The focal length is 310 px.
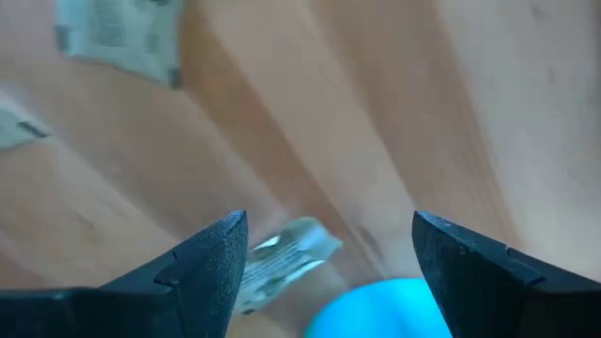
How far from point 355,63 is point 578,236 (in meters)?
0.138

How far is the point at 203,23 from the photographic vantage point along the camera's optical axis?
83 millimetres

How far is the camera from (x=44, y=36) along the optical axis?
0.266 feet

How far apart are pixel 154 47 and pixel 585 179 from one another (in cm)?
16.6

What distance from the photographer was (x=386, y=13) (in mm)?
86

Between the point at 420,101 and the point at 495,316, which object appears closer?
the point at 495,316

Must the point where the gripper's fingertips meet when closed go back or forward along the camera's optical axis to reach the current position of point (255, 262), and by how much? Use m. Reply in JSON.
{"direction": "forward", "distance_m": 0.019}

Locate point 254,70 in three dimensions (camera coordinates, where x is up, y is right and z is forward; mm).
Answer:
(29, -15, 91)

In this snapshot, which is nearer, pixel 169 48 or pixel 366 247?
pixel 169 48

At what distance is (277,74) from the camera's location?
0.302 feet

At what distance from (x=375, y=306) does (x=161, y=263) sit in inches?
3.72

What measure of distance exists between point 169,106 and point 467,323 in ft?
0.339

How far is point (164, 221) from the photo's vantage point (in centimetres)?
11.5

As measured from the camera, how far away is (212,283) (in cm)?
7.5

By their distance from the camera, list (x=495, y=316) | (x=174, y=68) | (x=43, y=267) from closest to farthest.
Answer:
1. (x=495, y=316)
2. (x=174, y=68)
3. (x=43, y=267)

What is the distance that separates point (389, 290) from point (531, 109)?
0.298ft

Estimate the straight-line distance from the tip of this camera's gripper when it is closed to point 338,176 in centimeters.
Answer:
1.7

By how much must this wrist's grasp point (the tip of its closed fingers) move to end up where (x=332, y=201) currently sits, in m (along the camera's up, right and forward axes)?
(0.006, 0.000, 0.009)

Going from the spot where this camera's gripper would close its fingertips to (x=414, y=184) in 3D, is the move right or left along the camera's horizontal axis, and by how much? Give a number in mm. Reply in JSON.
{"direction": "right", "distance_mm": 31}

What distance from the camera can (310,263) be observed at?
0.133 metres

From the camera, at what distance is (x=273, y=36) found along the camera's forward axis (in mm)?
87

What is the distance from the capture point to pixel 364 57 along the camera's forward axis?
0.302ft

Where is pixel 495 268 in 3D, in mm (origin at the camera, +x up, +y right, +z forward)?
(-21, 42, 66)

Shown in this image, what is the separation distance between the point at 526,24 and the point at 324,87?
64mm

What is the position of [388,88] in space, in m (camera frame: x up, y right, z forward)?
(0.026, 0.026, 0.098)

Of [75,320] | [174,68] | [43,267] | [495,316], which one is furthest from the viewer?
[43,267]

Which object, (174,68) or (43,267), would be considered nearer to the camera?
(174,68)
